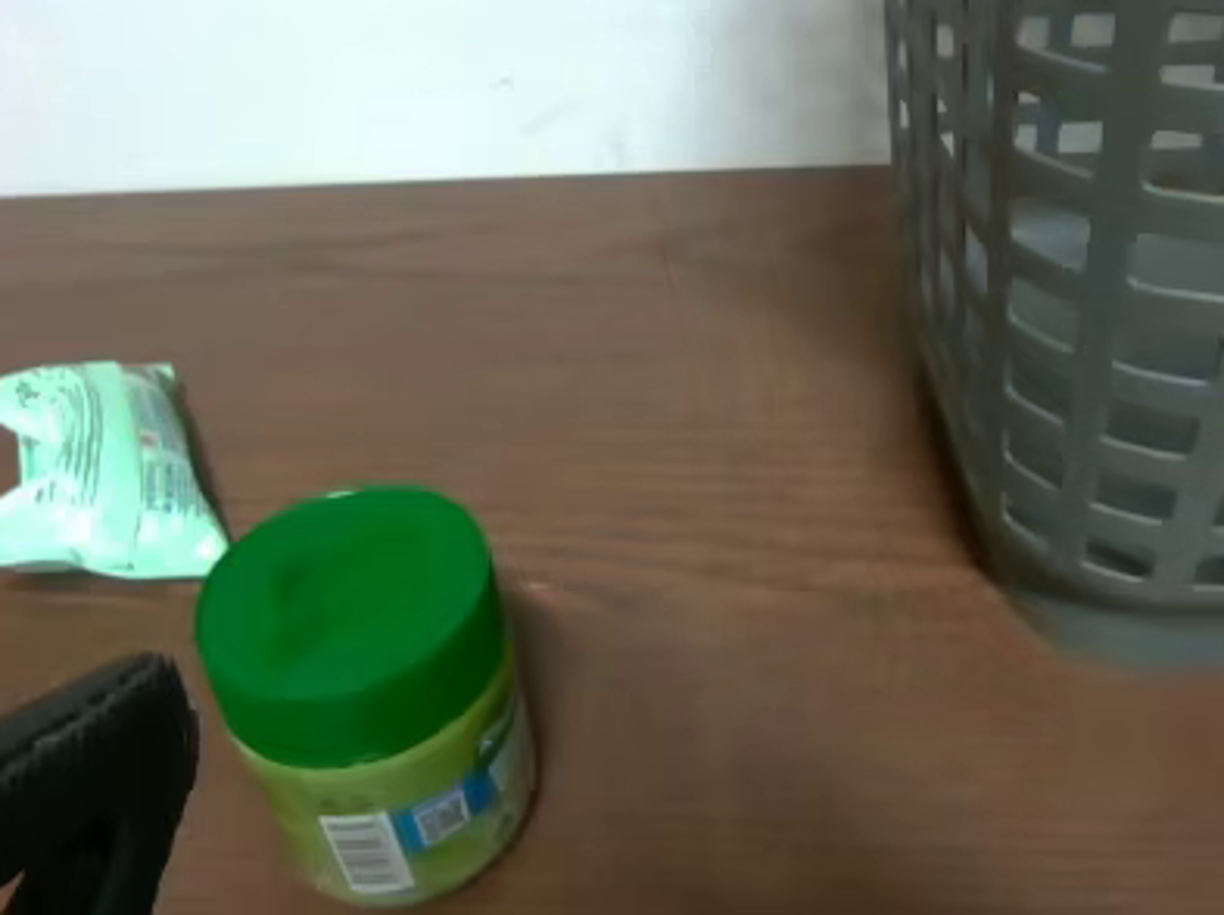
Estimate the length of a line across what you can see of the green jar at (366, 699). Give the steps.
Physical size ≈ 6.0 cm
Opposite edges: (233, 733), (511, 664)
Apparent size = √((511 − 233)² + (733 − 664)²) = 286 px
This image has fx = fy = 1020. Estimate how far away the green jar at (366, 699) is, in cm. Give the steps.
Depth = focal length × physical size / apparent size = 1020 × 6.0 / 286 = 21.4 cm
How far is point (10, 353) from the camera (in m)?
0.488
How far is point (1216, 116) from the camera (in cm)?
18.8
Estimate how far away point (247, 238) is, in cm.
58.4
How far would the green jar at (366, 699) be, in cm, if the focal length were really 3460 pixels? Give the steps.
Depth = focal length × physical size / apparent size = 3460 × 6.0 / 286 = 72.6 cm
